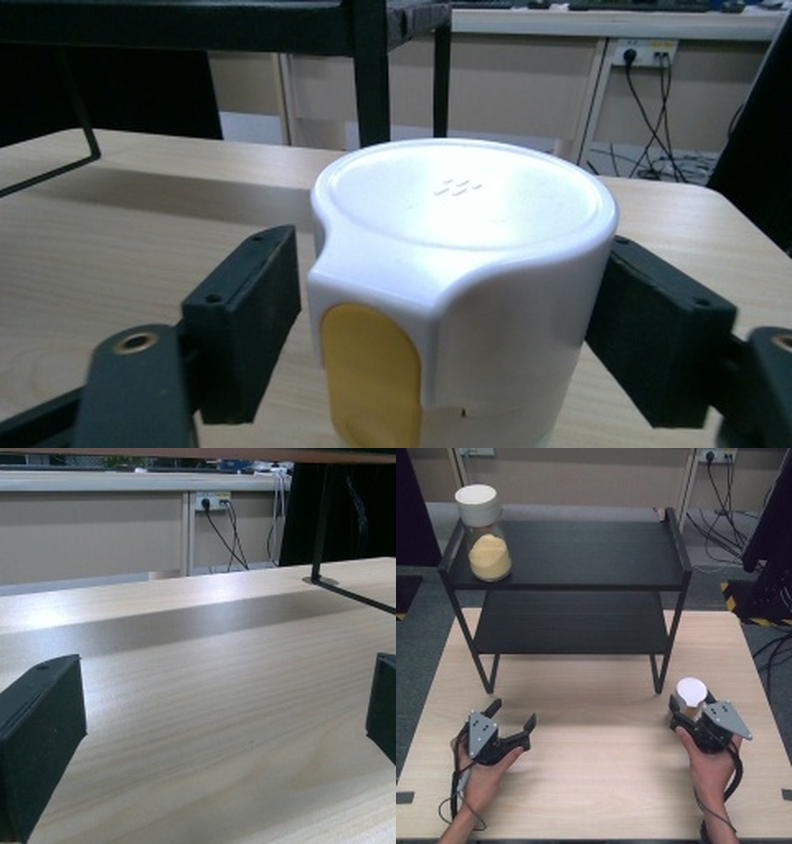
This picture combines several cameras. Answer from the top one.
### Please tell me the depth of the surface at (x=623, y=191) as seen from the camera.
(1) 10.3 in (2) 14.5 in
2

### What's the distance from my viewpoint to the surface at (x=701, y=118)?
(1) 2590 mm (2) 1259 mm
2

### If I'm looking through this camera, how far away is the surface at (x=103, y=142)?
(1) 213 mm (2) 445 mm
2

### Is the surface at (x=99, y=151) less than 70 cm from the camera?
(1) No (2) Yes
2

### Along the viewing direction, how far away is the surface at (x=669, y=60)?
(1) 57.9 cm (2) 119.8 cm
2

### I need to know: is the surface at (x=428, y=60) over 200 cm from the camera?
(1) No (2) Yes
1

